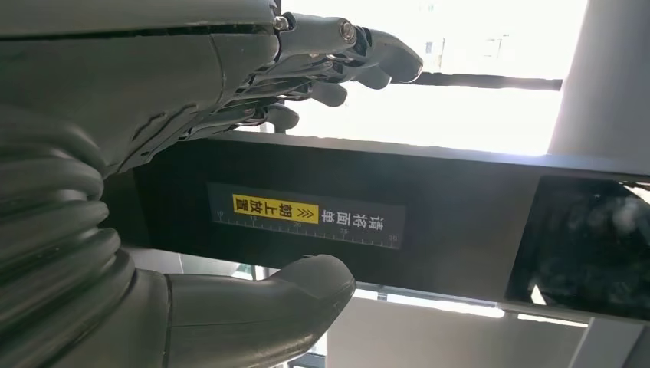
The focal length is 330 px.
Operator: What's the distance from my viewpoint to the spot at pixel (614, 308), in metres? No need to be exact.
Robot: approx. 0.28 m
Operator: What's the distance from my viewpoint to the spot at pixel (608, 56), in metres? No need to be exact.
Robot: approx. 1.74 m
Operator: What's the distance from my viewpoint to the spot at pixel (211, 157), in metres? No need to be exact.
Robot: approx. 0.31 m
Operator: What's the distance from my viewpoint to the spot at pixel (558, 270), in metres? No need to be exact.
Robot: approx. 0.28 m
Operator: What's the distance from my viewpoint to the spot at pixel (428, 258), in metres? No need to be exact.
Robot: approx. 0.30 m
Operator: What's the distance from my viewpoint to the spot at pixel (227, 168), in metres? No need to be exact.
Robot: approx. 0.31 m
